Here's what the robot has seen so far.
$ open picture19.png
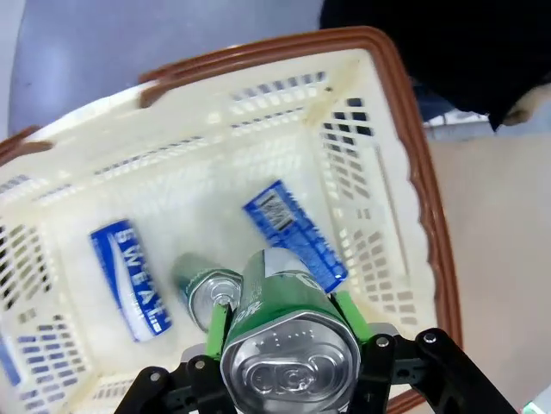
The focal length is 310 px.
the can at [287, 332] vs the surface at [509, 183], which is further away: the surface at [509, 183]
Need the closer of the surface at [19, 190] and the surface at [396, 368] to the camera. the surface at [396, 368]
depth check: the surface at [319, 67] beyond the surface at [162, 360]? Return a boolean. false
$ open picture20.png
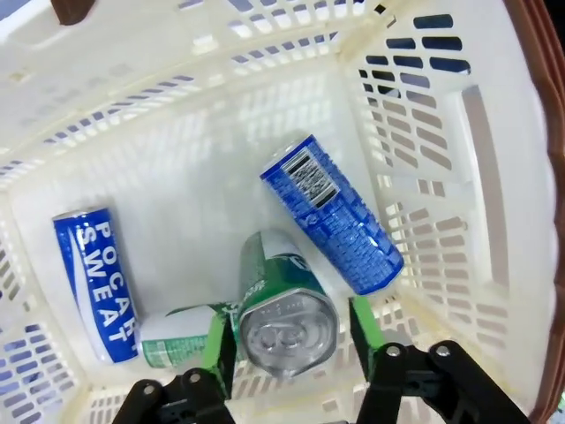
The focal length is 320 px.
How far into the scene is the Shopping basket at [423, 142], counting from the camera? around 17.7cm
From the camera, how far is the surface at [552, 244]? around 9.7cm
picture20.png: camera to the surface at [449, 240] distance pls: around 18.6cm
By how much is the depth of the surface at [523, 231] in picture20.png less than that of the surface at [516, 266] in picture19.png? 30.2cm
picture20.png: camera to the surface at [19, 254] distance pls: around 23.7cm
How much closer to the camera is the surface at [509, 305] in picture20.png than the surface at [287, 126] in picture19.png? 21.6cm
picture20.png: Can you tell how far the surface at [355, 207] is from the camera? around 23.3cm
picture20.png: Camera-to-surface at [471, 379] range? around 8.1cm
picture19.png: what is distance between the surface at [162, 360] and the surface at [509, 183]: around 57.2cm
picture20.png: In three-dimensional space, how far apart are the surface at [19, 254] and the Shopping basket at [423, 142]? around 36.5cm
